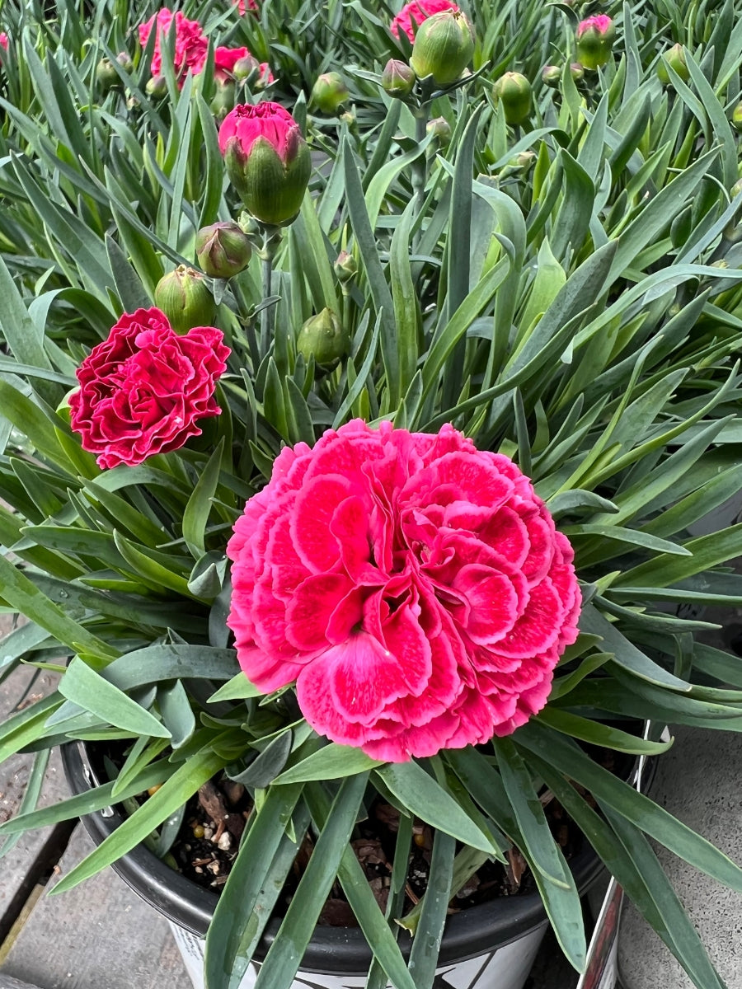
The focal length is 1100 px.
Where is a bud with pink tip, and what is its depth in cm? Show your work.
Position in the image: (266, 160)
Endpoints: (249, 104), (284, 222)
Apparent span = sqrt((284 - 249)^2 + (222 - 104)^2) = 123 px
True span: about 3.0 cm
Distance = focal length * true span / apparent span = 1100 * 3.0 / 123 = 26.8 cm
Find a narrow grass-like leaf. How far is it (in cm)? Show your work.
Position in the image: (528, 811)
Endpoints: (500, 740), (564, 888)
Apparent span = sqrt((564 - 500)^2 + (888 - 740)^2) = 161 px
True span: about 3.9 cm
Distance = focal length * true span / apparent span = 1100 * 3.9 / 161 = 26.6 cm
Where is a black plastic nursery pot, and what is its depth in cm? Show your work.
Position in the image: (326, 939)
Endpoints: (93, 841), (524, 935)
Apparent span = sqrt((524 - 93)^2 + (935 - 841)^2) = 441 px
True span: about 11.4 cm
Distance = focal length * true span / apparent span = 1100 * 11.4 / 441 = 28.4 cm
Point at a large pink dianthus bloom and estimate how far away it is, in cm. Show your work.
Position in the image: (401, 589)
Endpoints: (244, 513), (553, 667)
Apparent span = sqrt((553 - 244)^2 + (667 - 513)^2) = 345 px
True span: about 7.0 cm
Distance = focal length * true span / apparent span = 1100 * 7.0 / 345 = 22.3 cm
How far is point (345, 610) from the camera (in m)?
0.22
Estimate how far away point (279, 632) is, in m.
0.22
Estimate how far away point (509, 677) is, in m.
0.22
